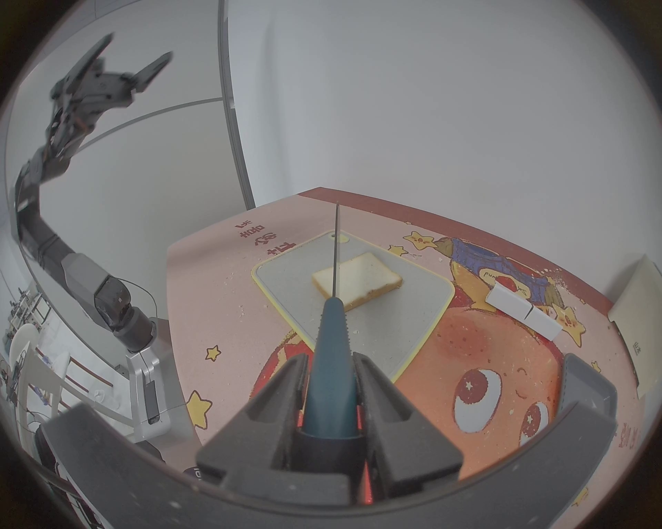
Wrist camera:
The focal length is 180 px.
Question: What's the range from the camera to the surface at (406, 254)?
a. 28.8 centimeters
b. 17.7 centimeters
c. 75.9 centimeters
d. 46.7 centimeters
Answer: a. 28.8 centimeters

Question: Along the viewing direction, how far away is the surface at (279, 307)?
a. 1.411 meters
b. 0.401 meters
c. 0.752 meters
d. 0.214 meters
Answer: d. 0.214 meters

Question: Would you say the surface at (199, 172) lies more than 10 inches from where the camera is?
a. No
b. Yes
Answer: b. Yes

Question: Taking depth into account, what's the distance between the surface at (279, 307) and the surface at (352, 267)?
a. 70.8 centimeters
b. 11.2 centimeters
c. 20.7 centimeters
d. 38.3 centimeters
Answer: b. 11.2 centimeters

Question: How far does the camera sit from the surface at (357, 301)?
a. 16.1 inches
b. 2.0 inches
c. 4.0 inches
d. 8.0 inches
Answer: d. 8.0 inches

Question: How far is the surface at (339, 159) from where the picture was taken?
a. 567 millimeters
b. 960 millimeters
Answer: a. 567 millimeters

